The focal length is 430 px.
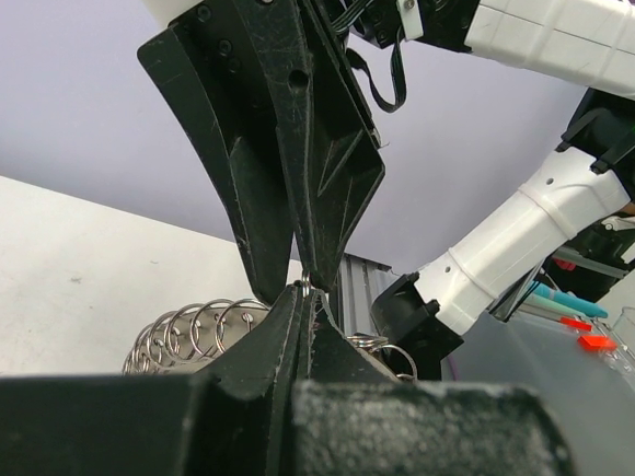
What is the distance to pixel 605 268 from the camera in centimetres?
129.8

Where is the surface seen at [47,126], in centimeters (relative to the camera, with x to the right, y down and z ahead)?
(-41.7, -17.3, 66.5)

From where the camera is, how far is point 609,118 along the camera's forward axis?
1.189 feet

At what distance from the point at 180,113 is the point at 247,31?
46mm

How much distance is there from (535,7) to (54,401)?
1.060 ft

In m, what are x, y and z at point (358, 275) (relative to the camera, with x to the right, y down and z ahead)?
(0.069, 0.063, 0.727)

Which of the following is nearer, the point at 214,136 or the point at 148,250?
the point at 214,136

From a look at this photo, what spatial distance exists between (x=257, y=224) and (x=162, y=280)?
1.395 feet

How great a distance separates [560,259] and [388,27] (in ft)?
4.156

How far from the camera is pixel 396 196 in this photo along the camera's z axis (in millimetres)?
702

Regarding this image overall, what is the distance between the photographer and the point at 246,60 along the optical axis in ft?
0.613

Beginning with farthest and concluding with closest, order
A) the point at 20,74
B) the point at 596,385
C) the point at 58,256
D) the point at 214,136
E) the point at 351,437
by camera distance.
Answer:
1. the point at 596,385
2. the point at 20,74
3. the point at 58,256
4. the point at 214,136
5. the point at 351,437

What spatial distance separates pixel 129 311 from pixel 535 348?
2.068 ft

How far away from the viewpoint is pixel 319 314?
0.114m

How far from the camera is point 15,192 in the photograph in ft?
2.027

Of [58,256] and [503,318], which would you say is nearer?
[58,256]

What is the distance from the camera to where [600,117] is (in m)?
0.368

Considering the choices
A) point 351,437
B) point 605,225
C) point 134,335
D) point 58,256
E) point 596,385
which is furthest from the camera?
point 605,225

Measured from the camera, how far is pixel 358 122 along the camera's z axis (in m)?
0.197

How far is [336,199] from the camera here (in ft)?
0.616

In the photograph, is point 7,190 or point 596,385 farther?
point 596,385

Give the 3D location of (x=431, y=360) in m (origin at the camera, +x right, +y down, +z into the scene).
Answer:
(0.113, 0.121, 0.423)

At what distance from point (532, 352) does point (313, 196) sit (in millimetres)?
666
